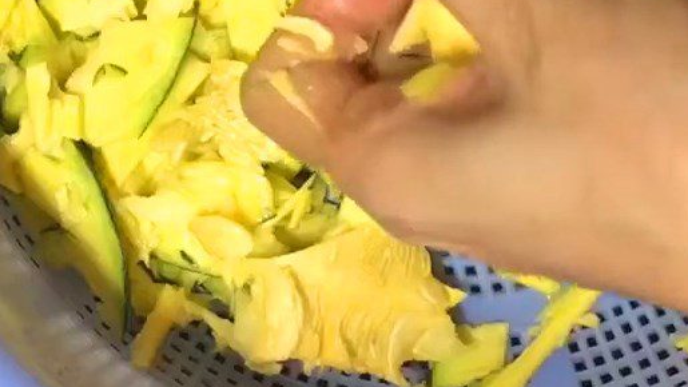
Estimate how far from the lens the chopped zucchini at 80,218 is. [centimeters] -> roughly 51.5 centimeters
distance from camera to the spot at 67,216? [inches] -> roughly 20.4 inches
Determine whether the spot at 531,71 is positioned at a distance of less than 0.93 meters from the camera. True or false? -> true
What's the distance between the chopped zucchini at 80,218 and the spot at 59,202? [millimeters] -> roughly 9 millimeters
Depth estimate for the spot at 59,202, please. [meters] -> roughly 0.519 meters
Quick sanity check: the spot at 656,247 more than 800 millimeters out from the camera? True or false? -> false
